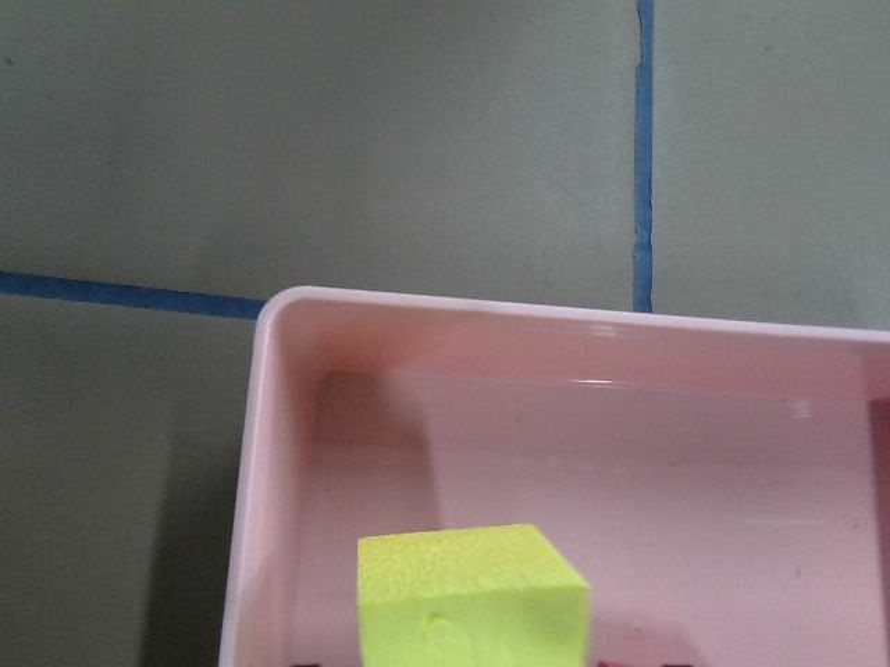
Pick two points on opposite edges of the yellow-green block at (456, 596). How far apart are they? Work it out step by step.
Physical size ≈ 5.9 cm
Opposite edges: (358, 596), (588, 596)
Apparent size = 588 - 358 = 230 px
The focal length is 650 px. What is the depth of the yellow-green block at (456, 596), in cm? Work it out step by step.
Depth = focal length * physical size / apparent size = 650 * 5.9 / 230 = 16.7 cm
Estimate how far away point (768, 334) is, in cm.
22.3
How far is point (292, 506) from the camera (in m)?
0.27
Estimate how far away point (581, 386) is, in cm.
31.4
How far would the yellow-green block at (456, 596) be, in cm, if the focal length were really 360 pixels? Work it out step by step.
Depth = focal length * physical size / apparent size = 360 * 5.9 / 230 = 9.2 cm
